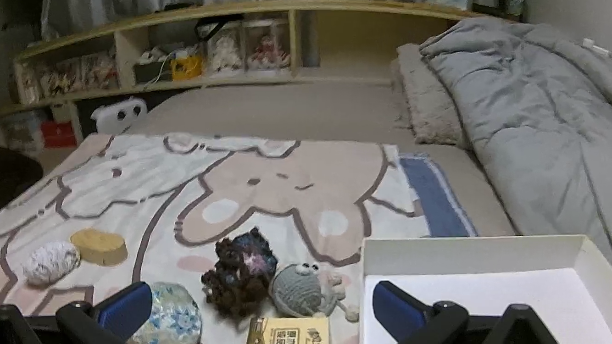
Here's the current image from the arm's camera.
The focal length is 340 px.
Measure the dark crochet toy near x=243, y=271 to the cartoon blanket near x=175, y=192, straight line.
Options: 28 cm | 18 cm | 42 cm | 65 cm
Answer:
28 cm
